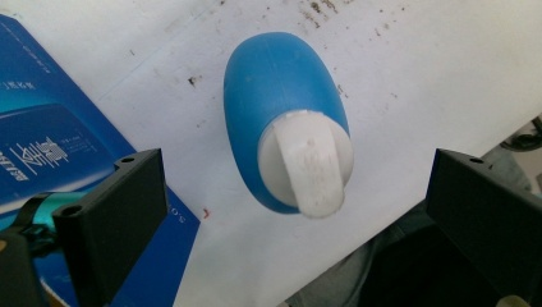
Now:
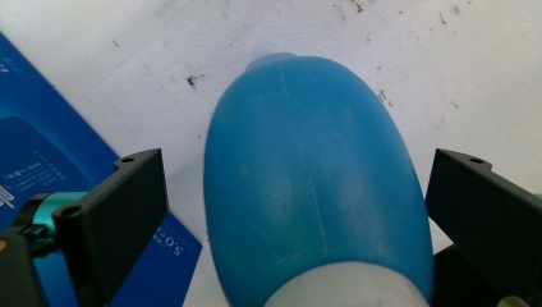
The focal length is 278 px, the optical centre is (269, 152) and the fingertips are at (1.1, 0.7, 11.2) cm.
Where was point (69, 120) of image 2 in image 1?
[93, 112]
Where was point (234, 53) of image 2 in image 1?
[225, 58]
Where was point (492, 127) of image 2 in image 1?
[424, 111]
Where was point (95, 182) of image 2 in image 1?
[115, 157]
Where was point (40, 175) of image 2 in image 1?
[80, 145]
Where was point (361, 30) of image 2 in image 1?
[319, 40]
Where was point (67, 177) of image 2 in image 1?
[97, 150]
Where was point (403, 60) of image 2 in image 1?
[352, 62]
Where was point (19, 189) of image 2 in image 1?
[69, 151]
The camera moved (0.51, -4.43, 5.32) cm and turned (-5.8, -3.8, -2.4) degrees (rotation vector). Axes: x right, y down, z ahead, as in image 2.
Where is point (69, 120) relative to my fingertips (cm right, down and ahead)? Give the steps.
In image 1: (93, 112)
Lens distortion: small
With the camera's turn undone = (93, 112) rotated by (5.8, 3.8, 2.4) degrees = (117, 78)
Shift in x = 117 − 69 = 48 px
Pixels from centre = 117 − 269 = -152 px
Depth = (focal length × move right − pixels from centre × move ahead) ÷ shift = (278 × 0.51 − (-152) × 5.32) ÷ 48 = (141.78 − (-808.64)) ÷ 48 = 950.42 ÷ 48 = 19.8 cm
Right of the camera ≈ -14.4 cm
Down from the camera ≈ -2.3 cm
Offset = (right, down, depth) − fingertips = (-14.4, -2.3, 19.8) − (1.1, 0.7, 11.2) = (-15.5, -3.0, 8.6) cm
Is that point where the fingertips would close? no
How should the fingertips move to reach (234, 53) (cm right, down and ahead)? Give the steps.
In image 1: (225, 58)
Lens distortion: small
With the camera's turn undone = (225, 58) rotated by (5.8, 3.8, 2.4) degrees = (247, 25)
Shift in y = 25 − 53 = -28 px
Pixels from centre = 25 − 152 = -127 px
Depth = (focal length × move down − pixels from centre × move ahead) ÷ shift = (278 × (-4.43) − (-127) × 5.32) ÷ (-28) = (-1231.54 − (-675.64)) ÷ (-28) = -555.9 ÷ (-28) = 19.9 cm
Right of the camera = (x − centre x) × depth ÷ focal length = (234 − 269) × 19.9 ÷ 278 = -2.5 cm
Down from the camera = (y − centre y) × depth ÷ focal length = (53 − 152) × 19.9 ÷ 278 = -7.1 cm
Offset = (right, down, depth) − fingertips = (-2.5, -7.1, 19.9) − (1.1, 0.7, 11.2) = (-3.6, -7.8, 8.7) cm
Is that point where the fingertips would close? no
